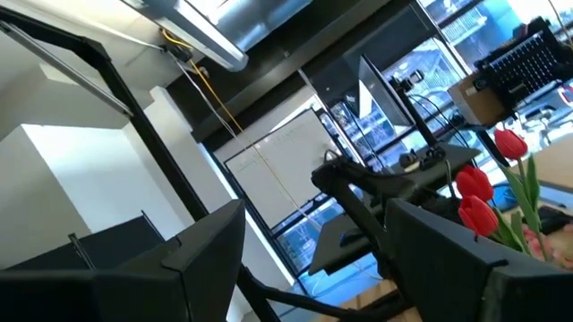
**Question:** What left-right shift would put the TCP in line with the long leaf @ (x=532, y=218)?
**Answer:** About 31.8 cm to the right, I think.

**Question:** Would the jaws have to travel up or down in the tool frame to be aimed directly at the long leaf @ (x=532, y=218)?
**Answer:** It's down.

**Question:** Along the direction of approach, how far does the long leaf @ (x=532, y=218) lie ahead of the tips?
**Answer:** 24.7 cm from the fingertips.

